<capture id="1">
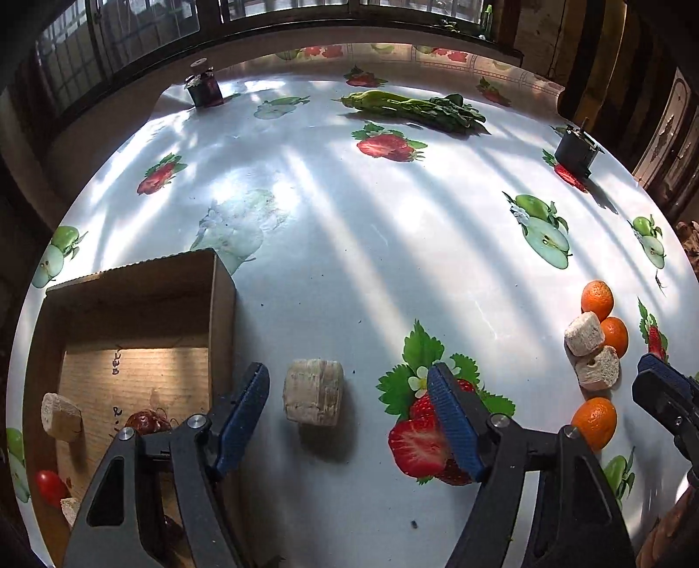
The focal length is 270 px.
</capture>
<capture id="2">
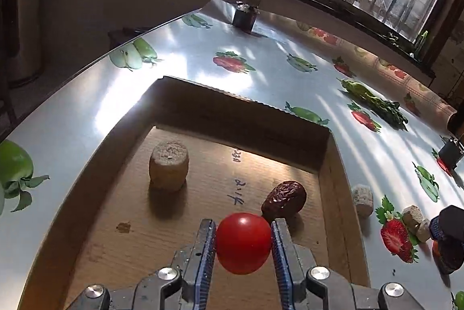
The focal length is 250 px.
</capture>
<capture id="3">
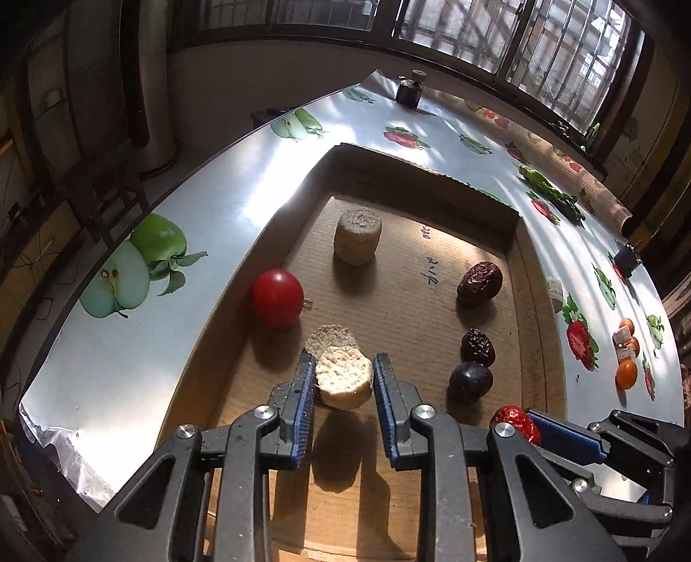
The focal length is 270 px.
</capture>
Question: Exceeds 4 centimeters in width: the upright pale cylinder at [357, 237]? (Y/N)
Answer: N

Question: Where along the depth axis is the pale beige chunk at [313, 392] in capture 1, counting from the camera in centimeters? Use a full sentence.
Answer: The pale beige chunk at [313, 392] in capture 1 lies at roughly 10.9 centimeters from the camera.

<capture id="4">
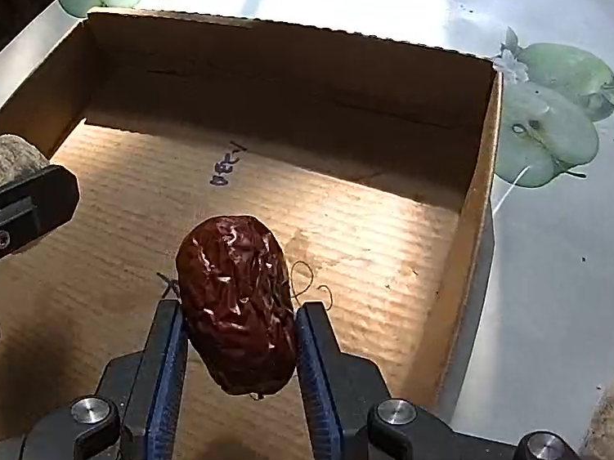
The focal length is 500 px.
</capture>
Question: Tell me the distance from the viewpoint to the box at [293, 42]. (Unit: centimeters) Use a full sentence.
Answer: The box at [293, 42] sits 19.9 centimeters from the camera.

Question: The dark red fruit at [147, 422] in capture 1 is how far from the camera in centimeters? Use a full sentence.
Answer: The range from the camera to the dark red fruit at [147, 422] in capture 1 is 9.5 centimeters.

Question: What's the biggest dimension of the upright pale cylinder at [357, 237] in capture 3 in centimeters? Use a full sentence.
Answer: The object referred to as the upright pale cylinder at [357, 237] in capture 3 is roughly 4.1 centimeters long.

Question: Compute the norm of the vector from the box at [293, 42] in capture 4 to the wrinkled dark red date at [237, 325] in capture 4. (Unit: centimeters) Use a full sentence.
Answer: The wrinkled dark red date at [237, 325] in capture 4 lies at a distance from the box at [293, 42] in capture 4 of about 12.9 centimeters.

